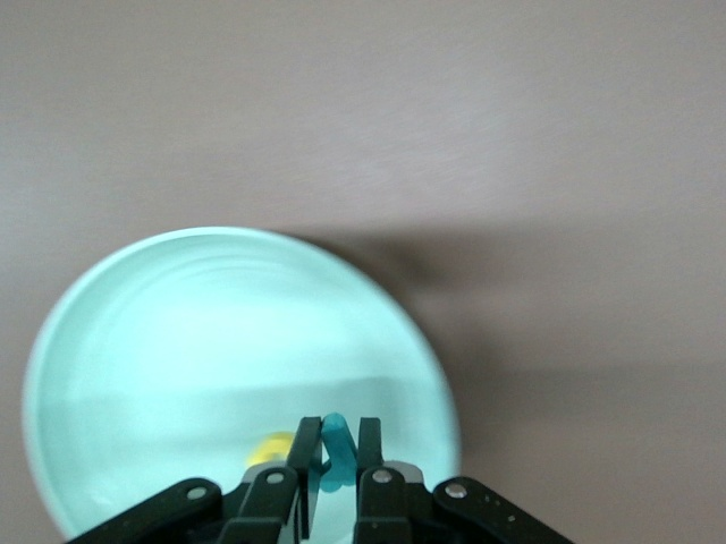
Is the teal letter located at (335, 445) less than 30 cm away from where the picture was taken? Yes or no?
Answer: Yes
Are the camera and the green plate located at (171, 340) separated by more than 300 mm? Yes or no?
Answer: No
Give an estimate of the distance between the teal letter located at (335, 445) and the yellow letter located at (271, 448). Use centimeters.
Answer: 7.2 cm
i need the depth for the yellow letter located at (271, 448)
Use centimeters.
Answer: 20.7 cm
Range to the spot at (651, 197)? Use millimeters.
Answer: 185 mm
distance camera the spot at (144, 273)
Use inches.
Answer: 7.6 in
